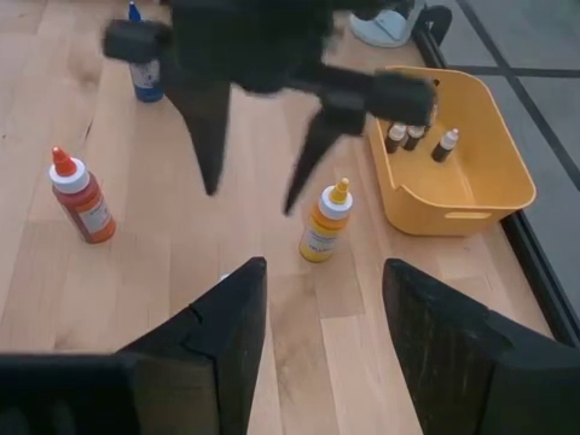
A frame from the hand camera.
### To wedge a folded napkin into the gap between the yellow bottle at x=328, y=221 and the orange-capped bottle at x=75, y=185, which side of the yellow bottle at x=328, y=221 should it go against, from the camera's view: right or left?
Left.

### Suppose the robot is aiming for the yellow bottle at x=328, y=221 but is positioned above the orange-capped bottle at x=75, y=185 by mistake. To fix this, should it move left or right?
Right.

